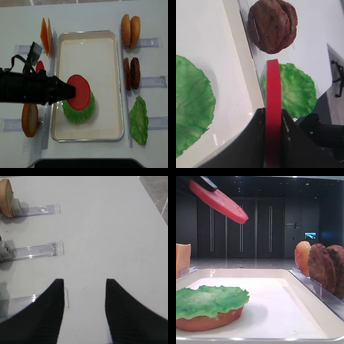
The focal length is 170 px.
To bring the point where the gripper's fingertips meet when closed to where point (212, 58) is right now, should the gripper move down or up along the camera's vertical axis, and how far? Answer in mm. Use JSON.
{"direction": "up", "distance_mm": 62}

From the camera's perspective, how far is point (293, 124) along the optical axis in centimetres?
9.3

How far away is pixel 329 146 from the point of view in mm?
473

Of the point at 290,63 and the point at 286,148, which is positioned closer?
the point at 286,148

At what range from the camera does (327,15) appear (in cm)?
80.9

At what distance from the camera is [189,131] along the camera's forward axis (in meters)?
0.22

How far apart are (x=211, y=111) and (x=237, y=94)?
7.2 cm

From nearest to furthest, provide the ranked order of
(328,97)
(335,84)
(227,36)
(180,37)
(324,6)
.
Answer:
(180,37)
(227,36)
(324,6)
(328,97)
(335,84)

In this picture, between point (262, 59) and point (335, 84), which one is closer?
point (262, 59)

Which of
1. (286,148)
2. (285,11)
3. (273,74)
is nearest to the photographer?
(286,148)

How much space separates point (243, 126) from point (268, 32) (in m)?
0.17

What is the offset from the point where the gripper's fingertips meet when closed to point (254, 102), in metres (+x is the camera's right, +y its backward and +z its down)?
(-0.019, -0.204, 0.012)

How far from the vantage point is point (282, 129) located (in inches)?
3.61

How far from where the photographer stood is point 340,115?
335.8cm

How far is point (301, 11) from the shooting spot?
1.690 feet

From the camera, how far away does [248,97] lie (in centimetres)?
32.6

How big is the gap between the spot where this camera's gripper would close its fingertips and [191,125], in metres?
0.14

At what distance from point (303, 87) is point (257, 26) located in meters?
0.14

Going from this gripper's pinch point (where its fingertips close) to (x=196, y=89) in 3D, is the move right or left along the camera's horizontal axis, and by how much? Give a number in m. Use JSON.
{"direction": "left", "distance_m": 0.089}

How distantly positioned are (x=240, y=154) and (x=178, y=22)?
0.733 ft

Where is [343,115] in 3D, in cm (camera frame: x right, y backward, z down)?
(172.2, -349.2, 63.9)

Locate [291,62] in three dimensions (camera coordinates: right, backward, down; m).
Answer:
(0.085, -0.456, -0.058)

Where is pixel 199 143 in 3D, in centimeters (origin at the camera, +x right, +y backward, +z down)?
(-8.4, -25.1, 8.3)

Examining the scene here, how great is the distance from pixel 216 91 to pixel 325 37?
1.743ft

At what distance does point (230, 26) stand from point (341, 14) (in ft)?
3.17

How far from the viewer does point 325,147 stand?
0.48m

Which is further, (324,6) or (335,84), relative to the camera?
(335,84)
